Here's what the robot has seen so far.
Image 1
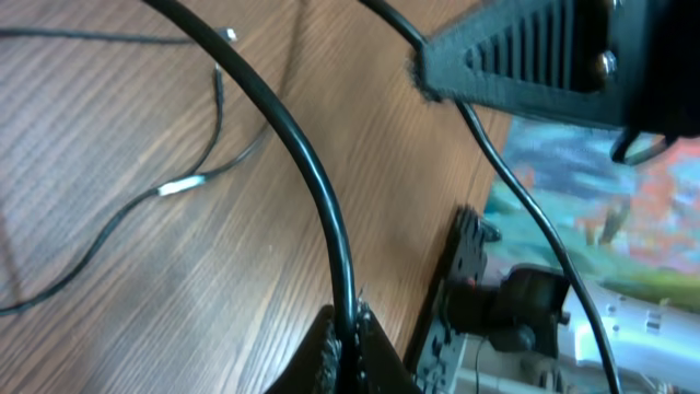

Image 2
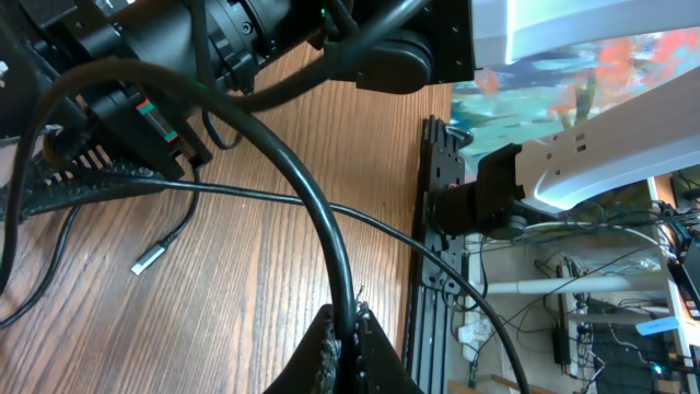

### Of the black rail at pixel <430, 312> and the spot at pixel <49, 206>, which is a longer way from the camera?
The black rail at pixel <430, 312> is farther.

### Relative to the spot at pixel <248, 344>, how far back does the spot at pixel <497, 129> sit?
91.0 centimeters.

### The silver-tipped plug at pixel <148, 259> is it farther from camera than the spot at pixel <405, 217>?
No.

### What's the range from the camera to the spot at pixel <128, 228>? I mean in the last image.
That's 29.4 centimeters.

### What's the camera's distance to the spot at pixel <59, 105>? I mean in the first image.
It's 26.9 centimeters away.

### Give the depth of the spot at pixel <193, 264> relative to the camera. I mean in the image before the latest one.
Somewhere near 31.2 centimeters.

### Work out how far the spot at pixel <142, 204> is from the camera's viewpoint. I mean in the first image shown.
Its depth is about 29.5 centimeters.

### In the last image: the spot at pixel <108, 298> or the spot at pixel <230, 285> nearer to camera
The spot at pixel <108, 298>, I think.

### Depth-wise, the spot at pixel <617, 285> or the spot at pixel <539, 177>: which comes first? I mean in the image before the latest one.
It looks like the spot at pixel <539, 177> is nearer.

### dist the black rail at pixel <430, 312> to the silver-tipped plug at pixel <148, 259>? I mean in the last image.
Around 31.8 centimeters.

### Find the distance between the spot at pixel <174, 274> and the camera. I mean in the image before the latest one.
Depth: 30.2 centimeters.

